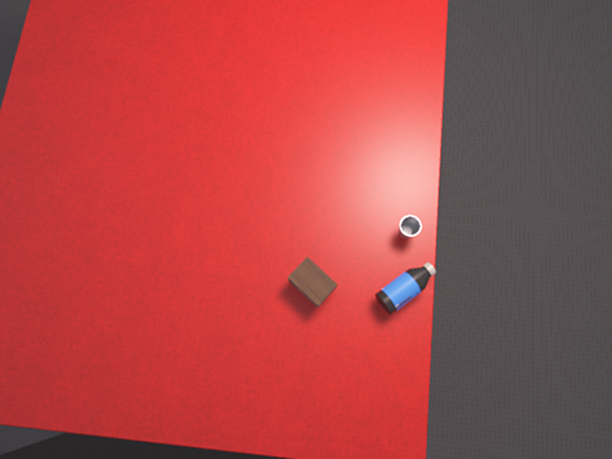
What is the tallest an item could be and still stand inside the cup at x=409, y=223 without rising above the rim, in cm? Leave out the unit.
5
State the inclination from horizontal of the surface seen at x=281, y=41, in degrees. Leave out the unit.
0
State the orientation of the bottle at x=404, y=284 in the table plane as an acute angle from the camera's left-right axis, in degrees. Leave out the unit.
36
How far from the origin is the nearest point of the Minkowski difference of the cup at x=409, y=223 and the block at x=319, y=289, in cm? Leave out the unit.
18
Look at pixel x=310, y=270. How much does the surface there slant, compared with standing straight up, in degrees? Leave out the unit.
90
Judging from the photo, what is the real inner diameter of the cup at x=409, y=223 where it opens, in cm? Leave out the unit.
4
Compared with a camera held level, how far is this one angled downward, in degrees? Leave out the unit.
76
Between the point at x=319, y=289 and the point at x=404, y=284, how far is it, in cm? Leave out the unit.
18
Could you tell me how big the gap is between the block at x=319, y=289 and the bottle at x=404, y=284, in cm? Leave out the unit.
8
